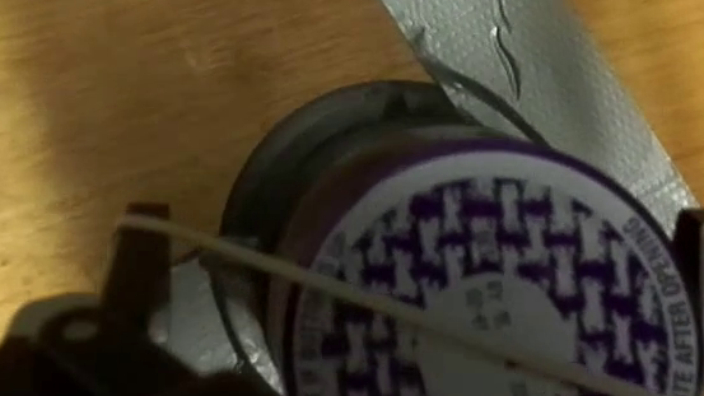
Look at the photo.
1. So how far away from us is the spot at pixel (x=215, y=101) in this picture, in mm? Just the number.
278
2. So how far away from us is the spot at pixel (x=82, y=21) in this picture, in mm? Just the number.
272
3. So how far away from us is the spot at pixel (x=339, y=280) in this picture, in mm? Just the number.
149
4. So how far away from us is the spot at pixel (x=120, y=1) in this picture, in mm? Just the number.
273
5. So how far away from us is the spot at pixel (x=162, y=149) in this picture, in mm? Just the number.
278
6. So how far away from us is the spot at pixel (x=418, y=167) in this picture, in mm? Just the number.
150
